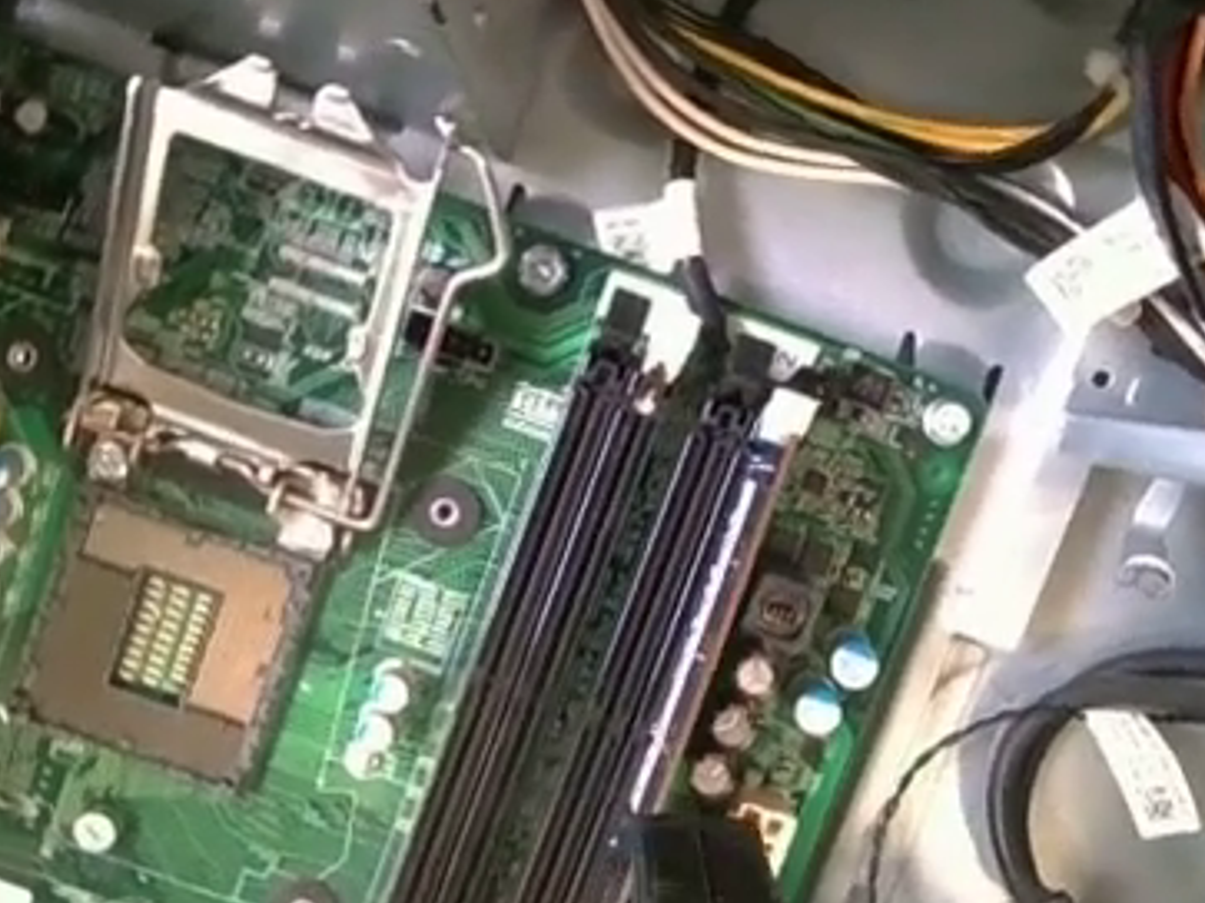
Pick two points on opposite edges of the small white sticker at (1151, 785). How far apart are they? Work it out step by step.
Physical span ≈ 2.3 cm
Endpoints: (1118, 712), (1175, 835)
Apparent span = √((1175 − 1118)² + (835 − 712)²) = 136 px
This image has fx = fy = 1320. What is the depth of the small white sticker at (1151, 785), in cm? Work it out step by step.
Distance = focal length × physical span ÷ apparent span = 1320 × 2.3 ÷ 136 = 22.3 cm
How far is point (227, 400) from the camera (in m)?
0.22
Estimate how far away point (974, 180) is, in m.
0.21
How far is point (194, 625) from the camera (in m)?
0.22
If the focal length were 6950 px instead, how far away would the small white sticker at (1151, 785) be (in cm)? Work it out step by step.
Distance = focal length × physical span ÷ apparent span = 6950 × 2.3 ÷ 136 = 117.5 cm
